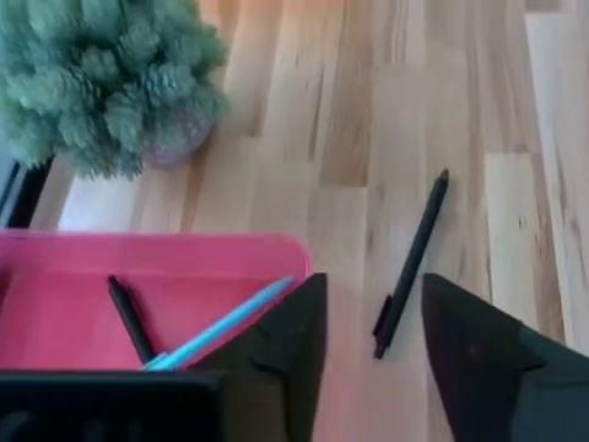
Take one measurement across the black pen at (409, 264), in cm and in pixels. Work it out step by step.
Actual size ≈ 14.6 cm
Edge pixels: (374, 357), (446, 170)
Size in the image = √((446 − 374)² + (357 − 170)²) = 200 px
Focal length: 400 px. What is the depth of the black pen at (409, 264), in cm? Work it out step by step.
Distance = focal length × actual size / size in the image = 400 × 14.6 / 200 = 29.2 cm
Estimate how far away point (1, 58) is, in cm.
21.3
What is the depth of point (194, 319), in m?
0.28
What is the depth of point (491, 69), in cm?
33.7
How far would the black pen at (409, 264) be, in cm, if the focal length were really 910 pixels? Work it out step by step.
Distance = focal length × actual size / size in the image = 910 × 14.6 / 200 = 66.4 cm
